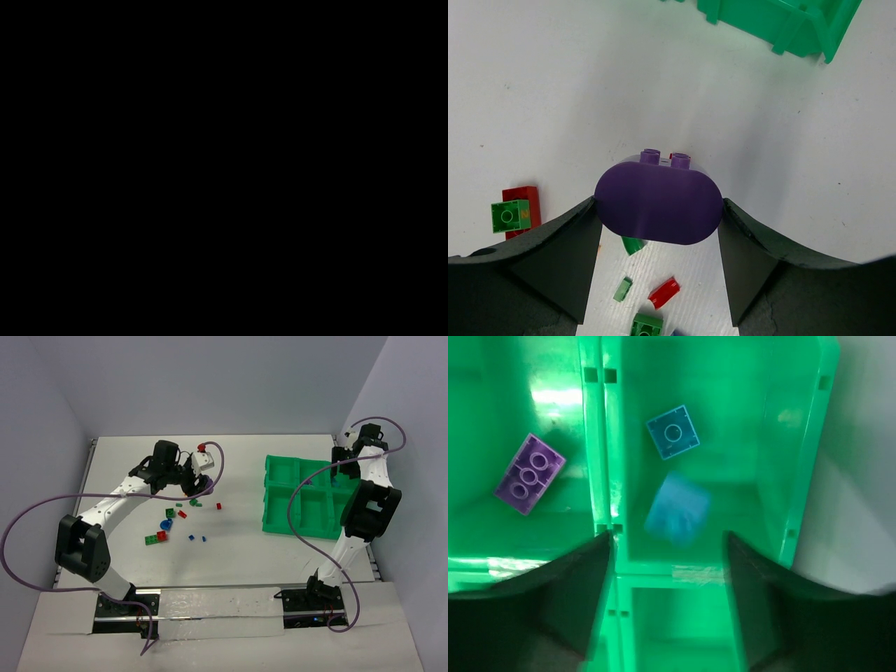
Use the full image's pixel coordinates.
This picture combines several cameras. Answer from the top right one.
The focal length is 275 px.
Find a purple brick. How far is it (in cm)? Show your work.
Location: (658, 203)
Edges: (595, 187), (723, 205)
Span in the image = √((723 - 595)² + (205 - 187)²) = 129 px
Real span ≈ 6.2 cm
Distance = focal length × real span / span in the image = 275 × 6.2 / 129 = 13.2 cm
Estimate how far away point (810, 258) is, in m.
0.070
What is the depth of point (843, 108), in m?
0.318
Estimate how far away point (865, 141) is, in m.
0.312
